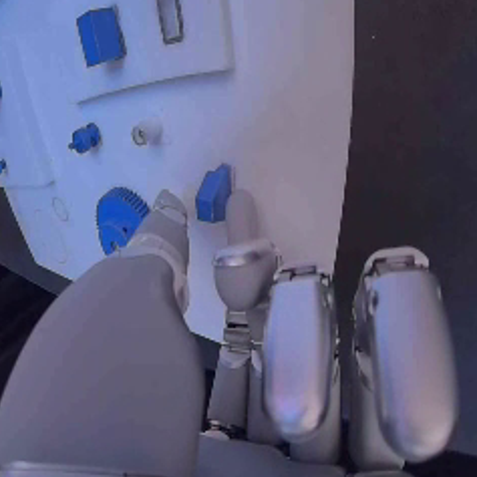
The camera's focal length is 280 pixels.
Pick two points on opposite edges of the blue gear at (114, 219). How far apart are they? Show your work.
Actual span ≈ 4.4 cm
Edge pixels: (100, 242), (133, 192)
Apparent span = √((133 − 100)² + (242 − 192)²) = 60 px
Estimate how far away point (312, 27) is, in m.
0.090
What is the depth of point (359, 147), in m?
0.107
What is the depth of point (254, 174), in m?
0.139
